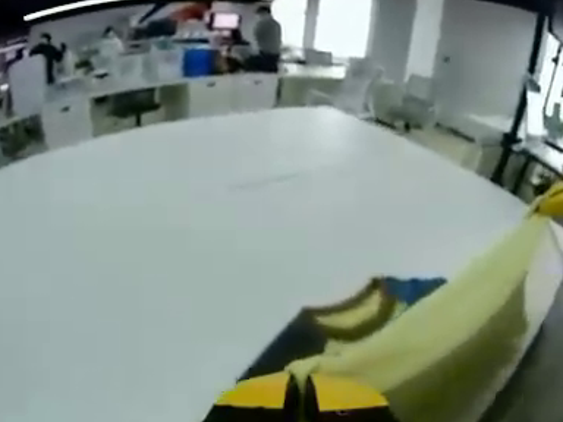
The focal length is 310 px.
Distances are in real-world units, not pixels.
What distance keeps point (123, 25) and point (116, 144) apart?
662.7 cm

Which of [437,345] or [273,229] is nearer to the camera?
[437,345]

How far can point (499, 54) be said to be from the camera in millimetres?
3508

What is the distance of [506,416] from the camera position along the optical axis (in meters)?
0.22

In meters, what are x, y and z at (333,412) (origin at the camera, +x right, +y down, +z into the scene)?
(0.015, 0.059, 0.077)

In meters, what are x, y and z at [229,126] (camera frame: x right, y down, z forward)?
(-0.179, -0.292, 1.038)

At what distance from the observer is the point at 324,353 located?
30.9 cm

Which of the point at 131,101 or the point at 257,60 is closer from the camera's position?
the point at 257,60

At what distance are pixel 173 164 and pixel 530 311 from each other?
810mm

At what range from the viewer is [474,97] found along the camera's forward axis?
410.0 cm

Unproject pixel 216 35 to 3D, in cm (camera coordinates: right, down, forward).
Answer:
(-122.2, -325.9, 502.3)

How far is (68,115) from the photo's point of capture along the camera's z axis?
70.67 inches

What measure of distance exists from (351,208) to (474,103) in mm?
4957

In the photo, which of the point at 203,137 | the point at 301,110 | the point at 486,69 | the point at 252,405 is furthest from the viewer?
the point at 486,69

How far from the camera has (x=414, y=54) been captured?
3812 mm

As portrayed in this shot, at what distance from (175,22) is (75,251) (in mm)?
5971

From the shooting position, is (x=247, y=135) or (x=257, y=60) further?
(x=257, y=60)

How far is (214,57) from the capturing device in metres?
2.35

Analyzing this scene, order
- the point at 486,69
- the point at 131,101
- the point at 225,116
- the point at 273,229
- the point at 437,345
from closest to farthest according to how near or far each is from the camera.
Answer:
the point at 437,345 < the point at 273,229 < the point at 225,116 < the point at 131,101 < the point at 486,69

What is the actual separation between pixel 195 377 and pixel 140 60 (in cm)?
239.7

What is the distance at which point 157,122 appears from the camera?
9.945 ft

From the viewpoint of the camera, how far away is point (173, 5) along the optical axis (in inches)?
228.30

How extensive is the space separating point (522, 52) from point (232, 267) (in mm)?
5230
